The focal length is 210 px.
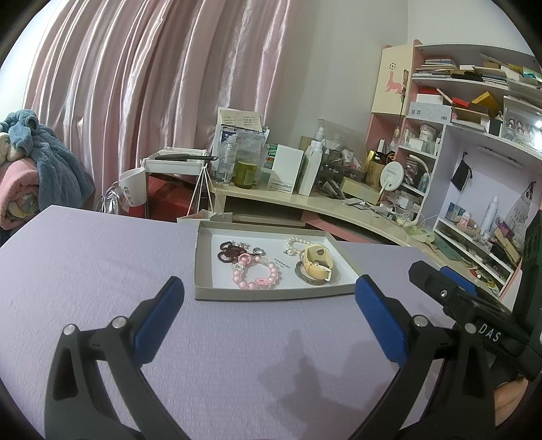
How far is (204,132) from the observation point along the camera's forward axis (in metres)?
0.942

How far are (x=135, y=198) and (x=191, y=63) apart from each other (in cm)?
68.0

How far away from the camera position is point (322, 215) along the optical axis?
2.788ft

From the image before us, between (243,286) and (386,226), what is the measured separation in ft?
2.404

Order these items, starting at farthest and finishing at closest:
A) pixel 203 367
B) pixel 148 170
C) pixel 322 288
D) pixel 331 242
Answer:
pixel 148 170 → pixel 331 242 → pixel 322 288 → pixel 203 367

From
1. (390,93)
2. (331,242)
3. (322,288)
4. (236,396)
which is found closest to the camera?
(236,396)

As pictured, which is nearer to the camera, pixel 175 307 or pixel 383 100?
pixel 175 307

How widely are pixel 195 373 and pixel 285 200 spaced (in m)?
0.679

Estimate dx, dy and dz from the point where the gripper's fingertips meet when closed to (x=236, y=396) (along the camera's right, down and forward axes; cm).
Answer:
(-3.2, 13.7, 1.7)

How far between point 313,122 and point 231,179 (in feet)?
2.146

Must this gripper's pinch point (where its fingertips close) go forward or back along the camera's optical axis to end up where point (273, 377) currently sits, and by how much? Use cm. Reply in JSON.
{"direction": "forward", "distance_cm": 4.6}

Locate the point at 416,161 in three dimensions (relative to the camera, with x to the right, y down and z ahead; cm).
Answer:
(80.5, -33.0, 91.0)

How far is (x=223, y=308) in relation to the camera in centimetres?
25.4

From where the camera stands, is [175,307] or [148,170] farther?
[148,170]

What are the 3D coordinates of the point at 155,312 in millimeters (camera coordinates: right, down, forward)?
(-45, 36, 67)

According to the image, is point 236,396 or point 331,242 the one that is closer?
point 236,396

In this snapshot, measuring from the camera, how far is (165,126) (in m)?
0.865

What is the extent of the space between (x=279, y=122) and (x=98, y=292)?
109.9 centimetres

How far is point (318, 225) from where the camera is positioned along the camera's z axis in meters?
0.839

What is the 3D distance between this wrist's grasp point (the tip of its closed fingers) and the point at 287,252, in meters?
0.287

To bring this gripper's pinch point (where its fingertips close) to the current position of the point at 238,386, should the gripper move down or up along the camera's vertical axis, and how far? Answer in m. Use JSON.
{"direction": "down", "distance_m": 0.132}

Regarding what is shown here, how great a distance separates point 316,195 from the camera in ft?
3.118

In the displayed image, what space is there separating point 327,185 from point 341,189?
8.9 centimetres

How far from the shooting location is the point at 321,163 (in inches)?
40.71

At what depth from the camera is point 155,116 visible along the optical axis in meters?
0.820

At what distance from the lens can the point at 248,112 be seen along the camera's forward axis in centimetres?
82.8

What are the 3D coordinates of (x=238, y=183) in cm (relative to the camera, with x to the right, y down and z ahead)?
(-11.9, -14.3, 77.2)
